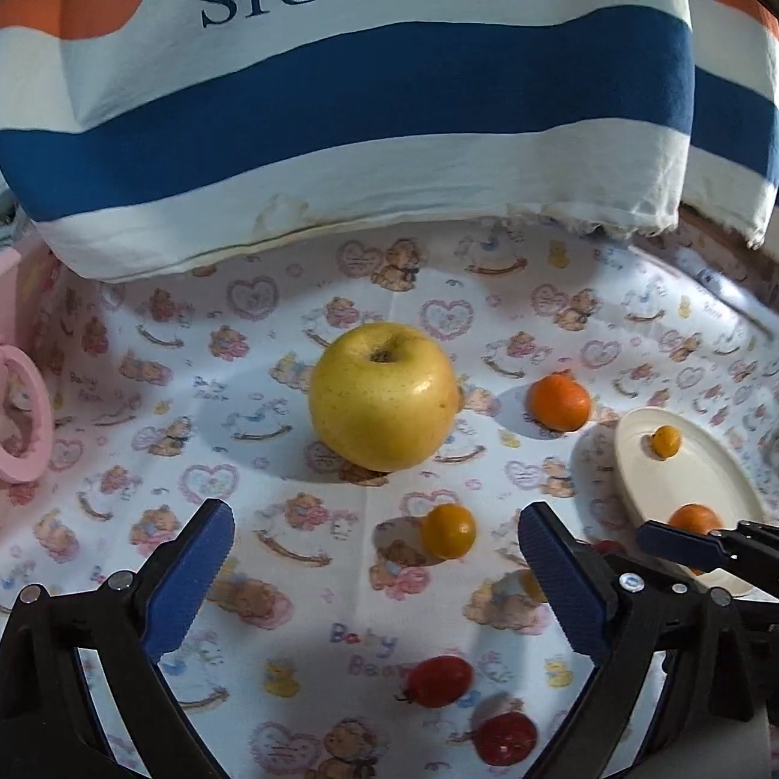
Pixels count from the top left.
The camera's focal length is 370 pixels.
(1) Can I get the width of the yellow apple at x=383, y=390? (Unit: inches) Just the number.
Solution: 3.2
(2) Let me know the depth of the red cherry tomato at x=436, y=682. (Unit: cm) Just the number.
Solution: 11.3
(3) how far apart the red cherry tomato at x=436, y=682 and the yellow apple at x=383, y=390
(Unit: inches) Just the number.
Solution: 5.3
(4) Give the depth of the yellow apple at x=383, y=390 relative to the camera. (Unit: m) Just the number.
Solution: 0.176
